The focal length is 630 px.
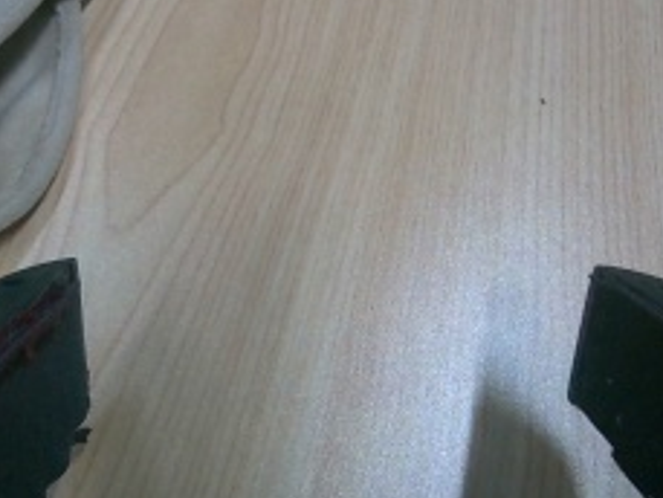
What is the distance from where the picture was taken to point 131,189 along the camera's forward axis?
12.7cm

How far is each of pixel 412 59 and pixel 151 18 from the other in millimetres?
65

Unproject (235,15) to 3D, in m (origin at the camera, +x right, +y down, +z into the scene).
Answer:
(-0.024, -0.058, 0.158)

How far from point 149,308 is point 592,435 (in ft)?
0.267

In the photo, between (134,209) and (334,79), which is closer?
(134,209)

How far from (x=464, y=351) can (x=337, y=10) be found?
95 millimetres

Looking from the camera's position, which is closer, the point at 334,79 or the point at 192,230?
the point at 192,230

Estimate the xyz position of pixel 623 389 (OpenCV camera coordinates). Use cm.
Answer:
(3.8, 1.9, 8.5)

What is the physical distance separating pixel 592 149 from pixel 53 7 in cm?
12.9

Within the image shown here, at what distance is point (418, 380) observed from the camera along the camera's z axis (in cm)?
11.2

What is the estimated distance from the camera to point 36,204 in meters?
0.123

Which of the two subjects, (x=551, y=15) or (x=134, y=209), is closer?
(x=134, y=209)

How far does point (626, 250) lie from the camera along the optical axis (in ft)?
0.436

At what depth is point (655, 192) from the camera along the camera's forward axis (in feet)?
0.467

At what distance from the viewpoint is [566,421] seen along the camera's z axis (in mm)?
112

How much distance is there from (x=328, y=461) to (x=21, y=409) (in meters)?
0.051

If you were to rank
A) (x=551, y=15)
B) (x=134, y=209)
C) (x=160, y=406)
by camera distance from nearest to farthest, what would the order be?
1. (x=160, y=406)
2. (x=134, y=209)
3. (x=551, y=15)

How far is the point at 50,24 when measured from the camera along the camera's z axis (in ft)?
0.476

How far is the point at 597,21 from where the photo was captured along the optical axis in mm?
171

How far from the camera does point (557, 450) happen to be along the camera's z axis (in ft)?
0.357

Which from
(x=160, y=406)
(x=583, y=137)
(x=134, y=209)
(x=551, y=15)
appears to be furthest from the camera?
(x=551, y=15)

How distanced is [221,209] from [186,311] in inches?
0.93

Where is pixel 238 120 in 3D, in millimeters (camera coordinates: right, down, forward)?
(-21, -29, 140)
